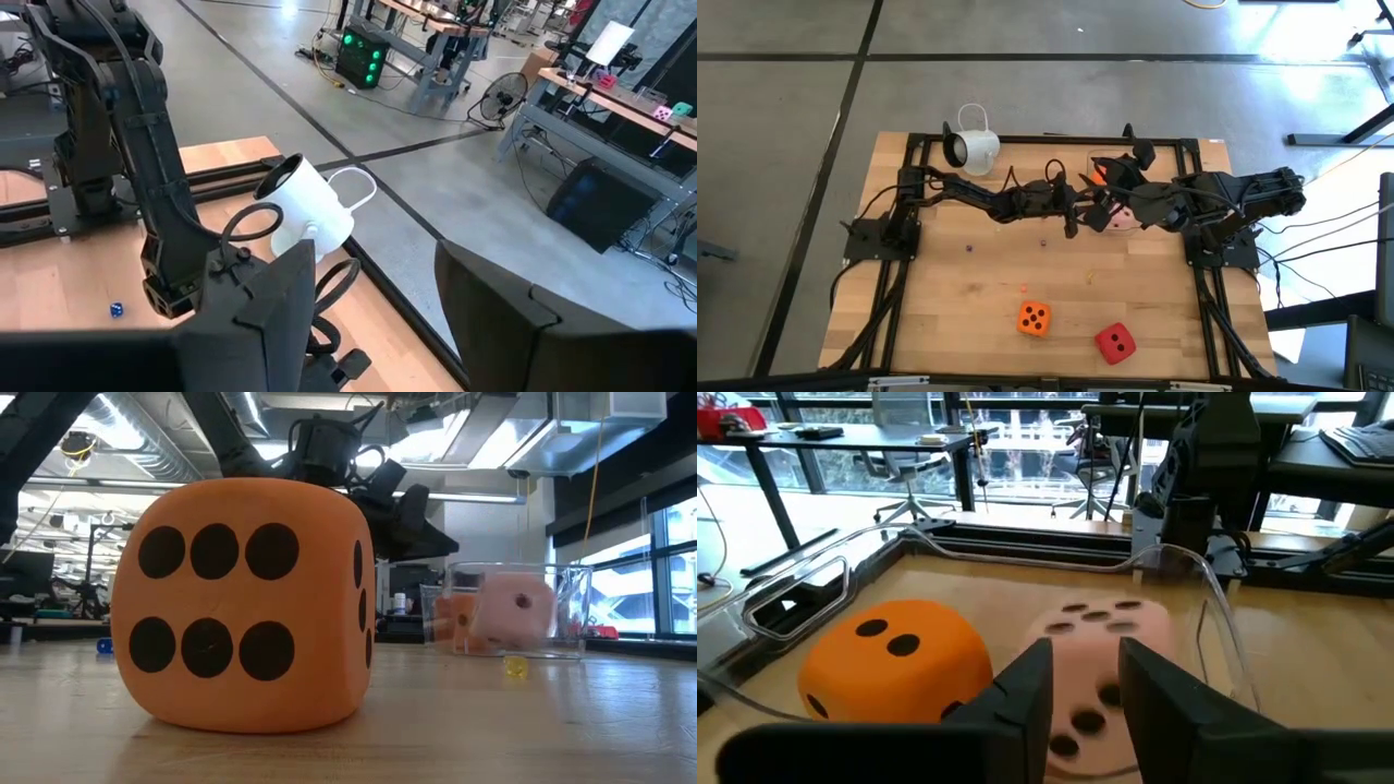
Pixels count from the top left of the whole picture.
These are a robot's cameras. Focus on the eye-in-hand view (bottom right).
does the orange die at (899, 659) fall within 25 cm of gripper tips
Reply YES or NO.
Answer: YES.
